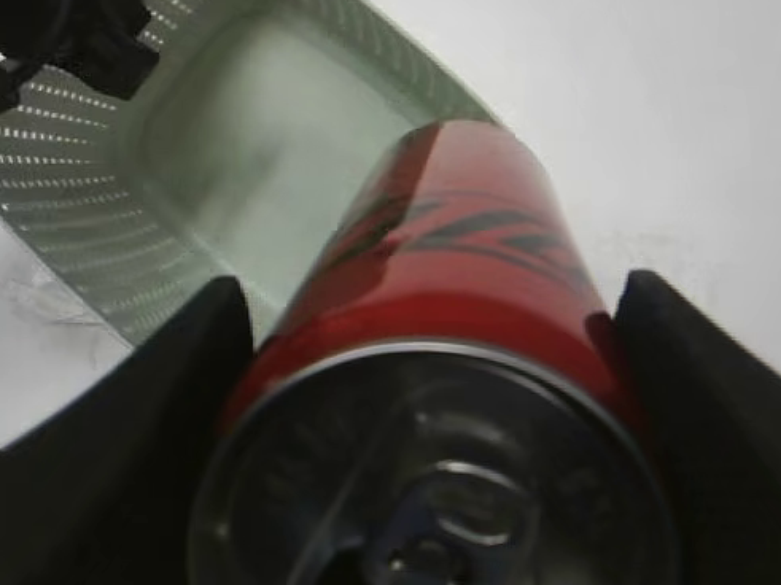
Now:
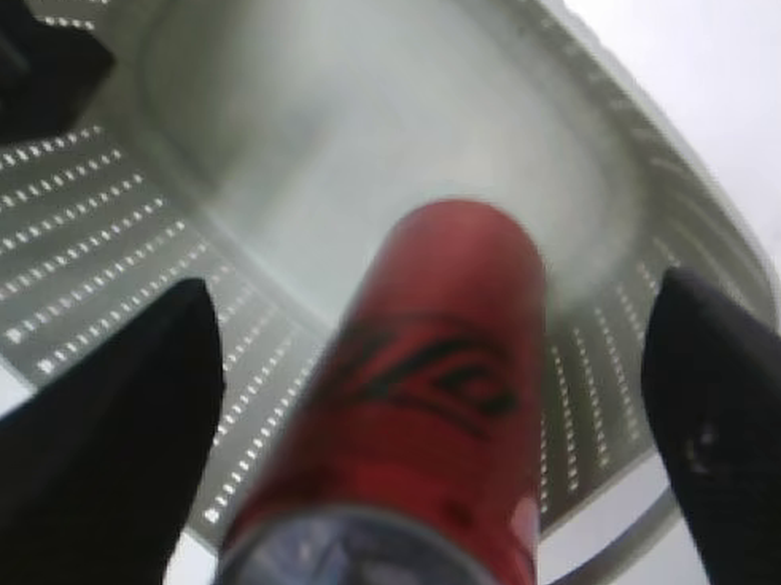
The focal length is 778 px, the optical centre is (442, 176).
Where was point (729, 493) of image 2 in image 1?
on the gripper
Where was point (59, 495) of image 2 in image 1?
on the gripper
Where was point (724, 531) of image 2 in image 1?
on the gripper
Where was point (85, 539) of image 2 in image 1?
on the gripper
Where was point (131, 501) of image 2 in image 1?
on the gripper
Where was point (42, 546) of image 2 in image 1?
on the gripper
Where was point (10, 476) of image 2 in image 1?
on the gripper
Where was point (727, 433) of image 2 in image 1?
on the gripper
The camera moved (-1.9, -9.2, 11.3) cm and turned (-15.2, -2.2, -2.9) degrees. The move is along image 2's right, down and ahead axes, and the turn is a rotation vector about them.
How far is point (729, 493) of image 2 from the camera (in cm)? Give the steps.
Same point in image 1: it moves with the camera, so can't triangulate
Depth: about 9.5 cm
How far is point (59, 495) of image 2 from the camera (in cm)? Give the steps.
Same point in image 1: it moves with the camera, so can't triangulate
Depth: about 7.2 cm
